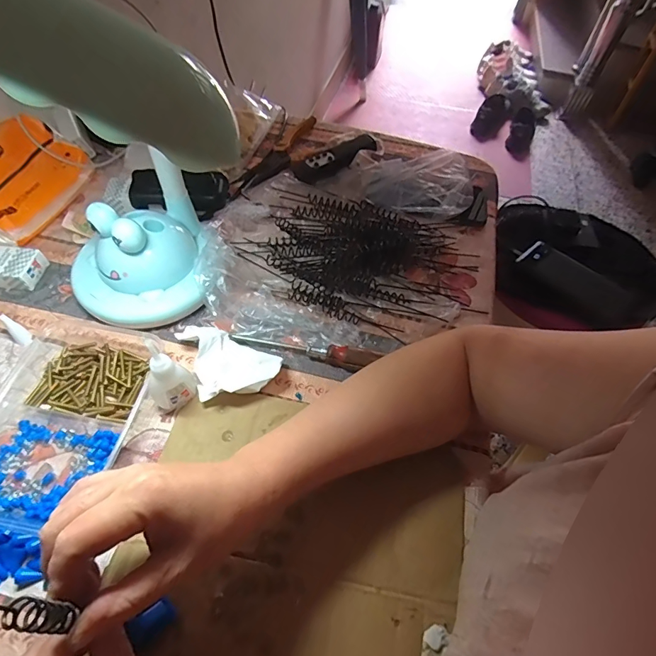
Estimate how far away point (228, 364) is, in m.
0.36
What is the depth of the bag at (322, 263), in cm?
45.6
